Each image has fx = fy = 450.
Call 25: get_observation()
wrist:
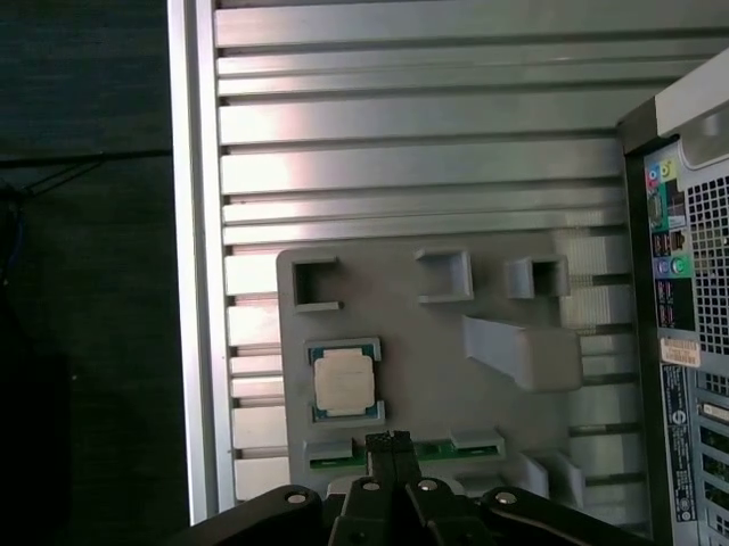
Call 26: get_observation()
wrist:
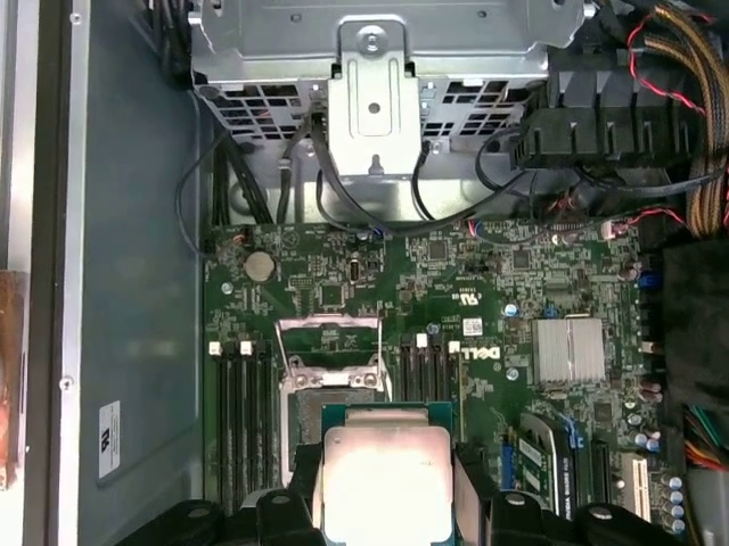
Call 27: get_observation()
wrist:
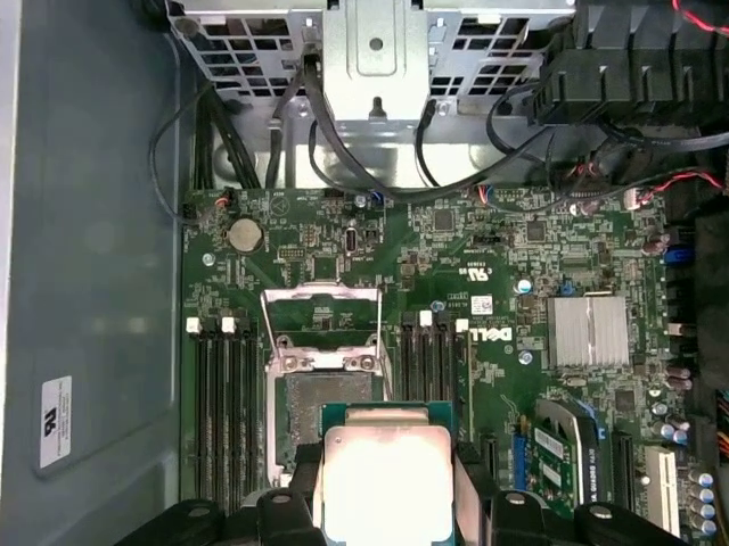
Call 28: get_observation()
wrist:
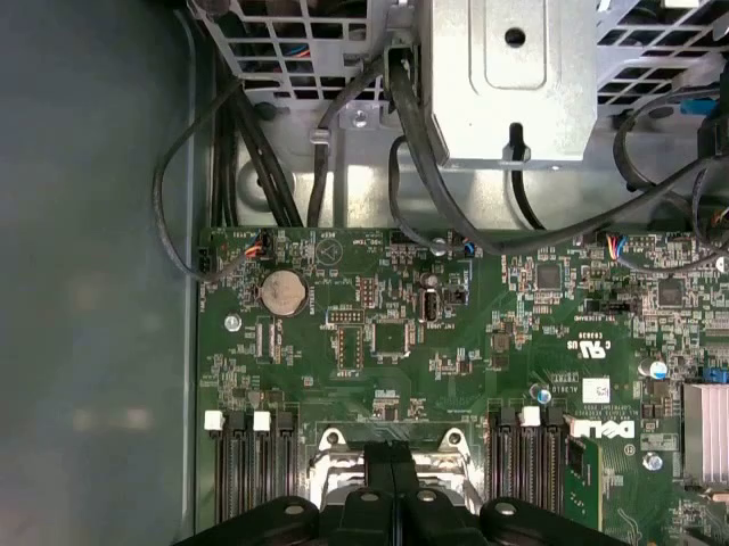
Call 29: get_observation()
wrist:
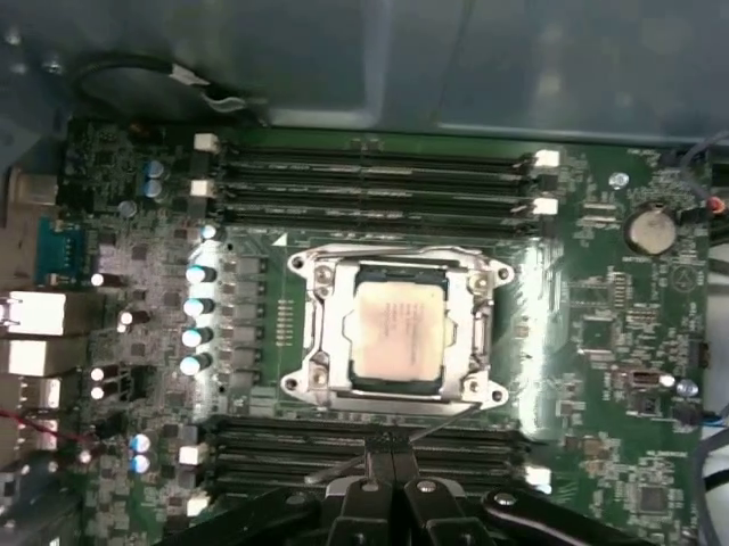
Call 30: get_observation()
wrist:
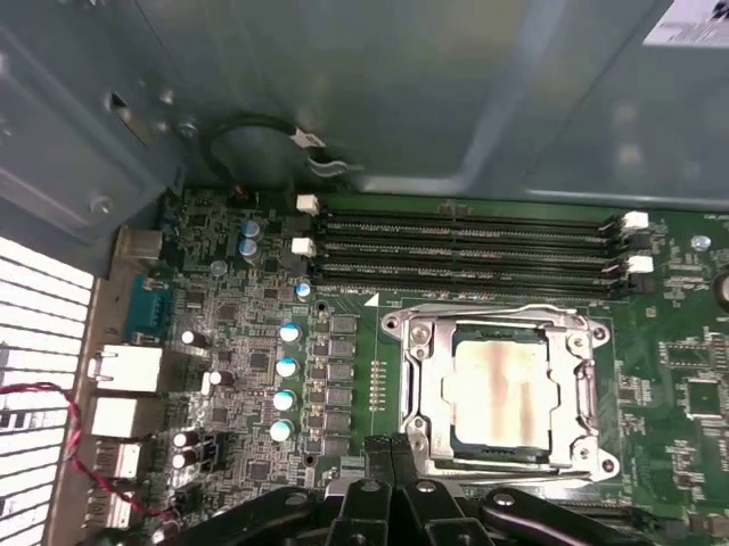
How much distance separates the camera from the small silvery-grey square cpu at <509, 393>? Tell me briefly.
About 0.189 meters from the camera.
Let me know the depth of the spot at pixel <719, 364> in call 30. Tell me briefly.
About 0.200 meters from the camera.
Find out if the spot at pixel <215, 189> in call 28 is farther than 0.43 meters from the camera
no
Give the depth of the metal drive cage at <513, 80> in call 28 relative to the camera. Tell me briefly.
Estimated at 0.129 meters.
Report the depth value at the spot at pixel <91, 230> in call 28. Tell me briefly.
Maybe 0.128 meters.
